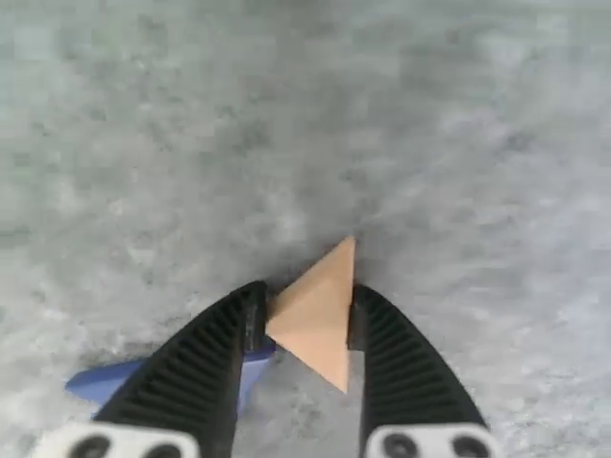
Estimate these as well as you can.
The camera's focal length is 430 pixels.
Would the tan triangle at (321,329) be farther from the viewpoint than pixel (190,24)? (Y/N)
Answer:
Y.
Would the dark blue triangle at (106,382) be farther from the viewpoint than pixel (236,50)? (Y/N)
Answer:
Y.
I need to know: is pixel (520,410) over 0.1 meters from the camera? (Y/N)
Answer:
Y.
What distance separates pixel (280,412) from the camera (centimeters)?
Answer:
Around 14.5 centimeters.
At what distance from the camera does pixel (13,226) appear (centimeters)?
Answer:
Around 11.8 centimeters.
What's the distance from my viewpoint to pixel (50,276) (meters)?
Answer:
Around 0.125 meters.
